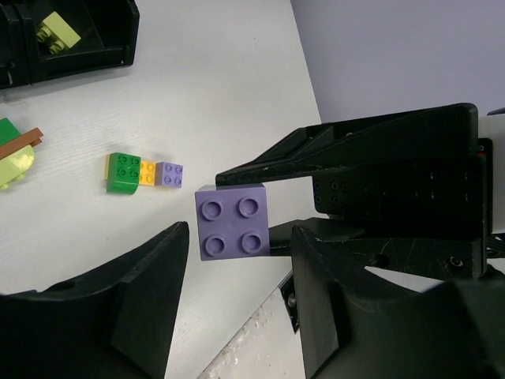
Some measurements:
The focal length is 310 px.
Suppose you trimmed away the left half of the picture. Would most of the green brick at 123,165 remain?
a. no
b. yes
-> a. no
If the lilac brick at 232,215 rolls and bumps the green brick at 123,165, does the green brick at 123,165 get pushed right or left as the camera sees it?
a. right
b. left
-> b. left
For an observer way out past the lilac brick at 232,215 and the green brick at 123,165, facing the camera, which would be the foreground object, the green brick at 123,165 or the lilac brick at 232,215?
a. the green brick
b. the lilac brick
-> a. the green brick
